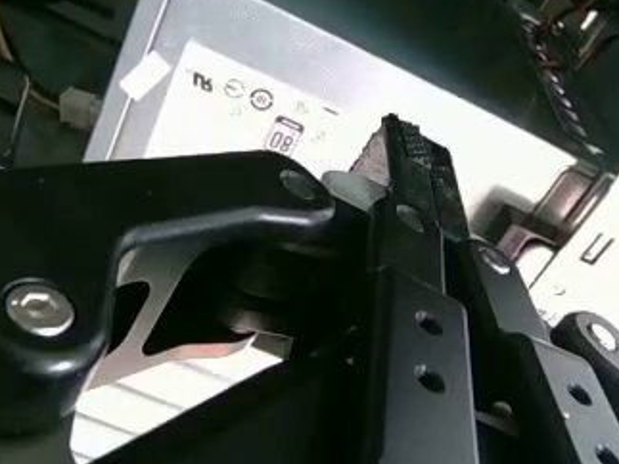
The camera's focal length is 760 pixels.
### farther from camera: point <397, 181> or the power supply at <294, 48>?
The power supply at <294, 48>

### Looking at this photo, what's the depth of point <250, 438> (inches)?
3.1 inches

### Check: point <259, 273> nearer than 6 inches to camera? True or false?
True

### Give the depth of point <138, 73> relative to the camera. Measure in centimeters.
21.6 centimeters

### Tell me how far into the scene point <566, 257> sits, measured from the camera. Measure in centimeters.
22.2 centimeters

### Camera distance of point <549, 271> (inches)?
8.8 inches

